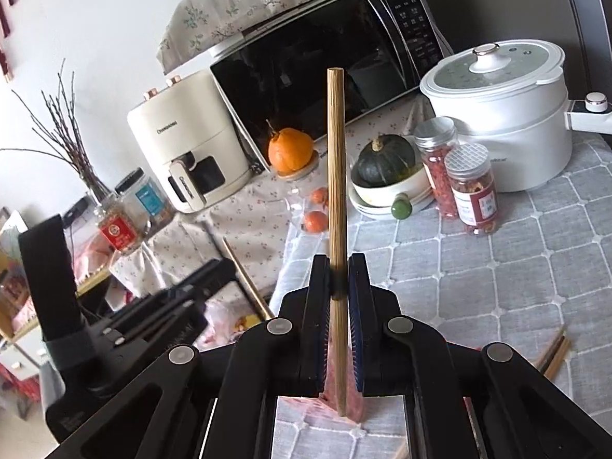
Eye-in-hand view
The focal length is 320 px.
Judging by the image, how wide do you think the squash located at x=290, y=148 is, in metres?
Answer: 0.08 metres wide.
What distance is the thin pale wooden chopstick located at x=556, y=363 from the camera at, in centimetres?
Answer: It's about 22 centimetres away.
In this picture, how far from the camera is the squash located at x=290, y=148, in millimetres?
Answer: Somewhere near 515 millimetres.
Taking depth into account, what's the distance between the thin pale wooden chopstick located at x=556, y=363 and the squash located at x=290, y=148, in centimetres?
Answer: Roughly 47 centimetres in a straight line.
